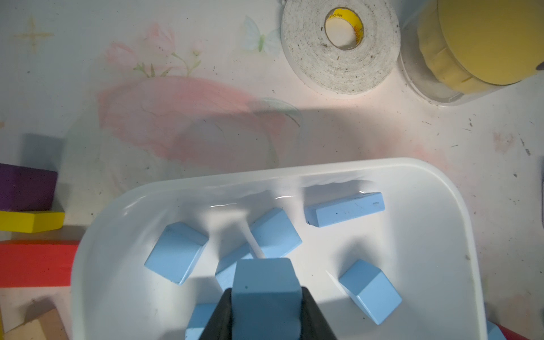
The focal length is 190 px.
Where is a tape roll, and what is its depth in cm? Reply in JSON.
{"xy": [342, 73], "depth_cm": 18.4}
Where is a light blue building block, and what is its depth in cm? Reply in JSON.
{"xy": [371, 291], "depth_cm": 15.2}
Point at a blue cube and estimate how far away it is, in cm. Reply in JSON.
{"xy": [325, 214], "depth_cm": 15.3}
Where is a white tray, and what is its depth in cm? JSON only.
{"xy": [416, 240], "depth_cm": 16.3}
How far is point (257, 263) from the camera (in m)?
0.09
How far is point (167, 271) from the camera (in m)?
0.13
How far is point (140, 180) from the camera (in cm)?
16.4
